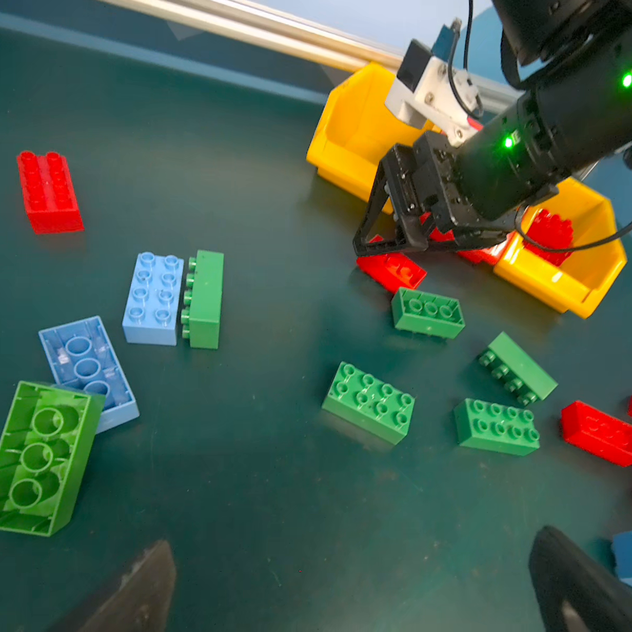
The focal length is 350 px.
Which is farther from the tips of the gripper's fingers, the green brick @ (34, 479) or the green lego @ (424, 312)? the green lego
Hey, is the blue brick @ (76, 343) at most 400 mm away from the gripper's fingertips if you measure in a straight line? yes
